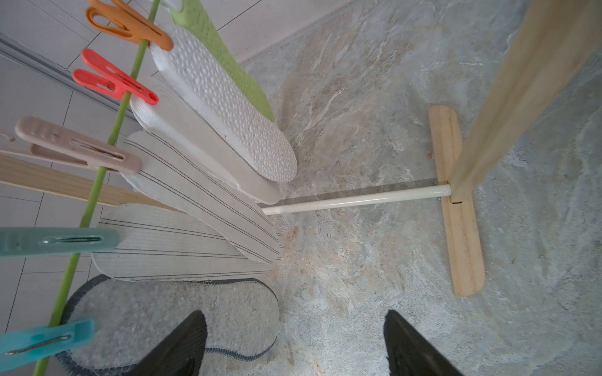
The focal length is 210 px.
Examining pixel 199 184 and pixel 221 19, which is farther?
pixel 221 19

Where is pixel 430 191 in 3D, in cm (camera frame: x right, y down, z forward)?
(17.4, -0.9, 26.3)

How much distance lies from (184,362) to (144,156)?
151mm

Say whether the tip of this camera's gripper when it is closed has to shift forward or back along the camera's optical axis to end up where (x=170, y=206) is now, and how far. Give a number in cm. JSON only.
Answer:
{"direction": "forward", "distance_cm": 9.1}

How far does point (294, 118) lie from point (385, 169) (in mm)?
199

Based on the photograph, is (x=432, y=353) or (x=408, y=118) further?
(x=408, y=118)

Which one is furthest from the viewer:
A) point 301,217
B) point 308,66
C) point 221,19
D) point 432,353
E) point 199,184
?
point 221,19

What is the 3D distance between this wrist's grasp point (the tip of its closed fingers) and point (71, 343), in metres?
0.14

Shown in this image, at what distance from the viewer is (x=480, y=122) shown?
0.14 metres

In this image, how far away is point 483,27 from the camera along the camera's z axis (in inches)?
11.37

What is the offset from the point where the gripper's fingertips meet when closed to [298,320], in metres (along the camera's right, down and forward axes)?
(0.011, 0.125, 0.233)

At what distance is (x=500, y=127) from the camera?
0.12m

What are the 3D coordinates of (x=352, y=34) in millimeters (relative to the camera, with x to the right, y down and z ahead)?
(114, -283, 387)

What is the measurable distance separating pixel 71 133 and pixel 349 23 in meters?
0.45

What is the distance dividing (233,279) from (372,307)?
187mm

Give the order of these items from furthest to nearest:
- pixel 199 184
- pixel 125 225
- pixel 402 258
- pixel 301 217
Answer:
pixel 301 217 > pixel 402 258 > pixel 199 184 > pixel 125 225

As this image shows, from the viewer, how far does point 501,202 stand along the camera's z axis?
247mm

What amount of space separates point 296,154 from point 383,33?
0.24m

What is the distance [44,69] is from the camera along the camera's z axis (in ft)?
1.78

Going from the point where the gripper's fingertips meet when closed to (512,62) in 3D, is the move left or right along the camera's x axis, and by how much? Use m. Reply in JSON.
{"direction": "right", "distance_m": 0.103}

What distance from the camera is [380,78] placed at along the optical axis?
1.133 feet

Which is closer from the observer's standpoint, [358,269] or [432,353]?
[432,353]

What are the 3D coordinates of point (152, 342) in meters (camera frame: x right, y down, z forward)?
(-0.114, 0.109, 0.172)

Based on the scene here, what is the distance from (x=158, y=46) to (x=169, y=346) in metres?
0.20

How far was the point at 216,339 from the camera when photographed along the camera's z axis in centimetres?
22.8

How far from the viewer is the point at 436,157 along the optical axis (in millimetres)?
277

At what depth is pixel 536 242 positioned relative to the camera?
227mm
